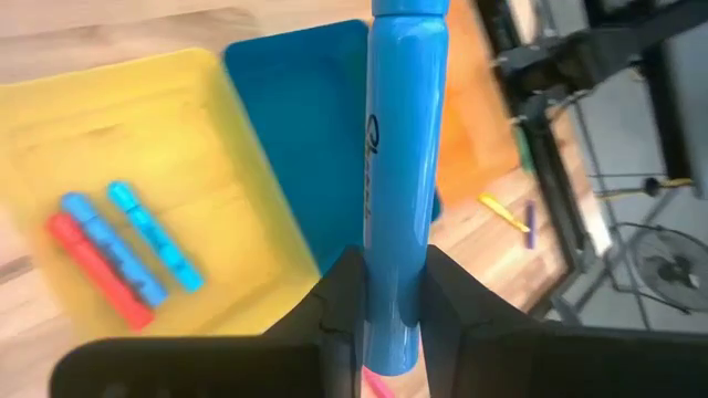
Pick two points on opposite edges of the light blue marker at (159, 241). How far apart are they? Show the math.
Actual size: about 12.4 cm
Endpoints: (112, 182), (197, 288)
Apparent size = sqrt((197 - 112)^2 + (288 - 182)^2) = 136 px
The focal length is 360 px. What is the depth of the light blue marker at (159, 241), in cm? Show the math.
Depth = focal length * actual size / apparent size = 360 * 12.4 / 136 = 32.8 cm
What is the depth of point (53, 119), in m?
0.30
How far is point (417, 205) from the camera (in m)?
0.08
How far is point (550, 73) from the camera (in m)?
0.59
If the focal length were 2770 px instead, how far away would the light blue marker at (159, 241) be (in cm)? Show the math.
Depth = focal length * actual size / apparent size = 2770 * 12.4 / 136 = 252.6 cm
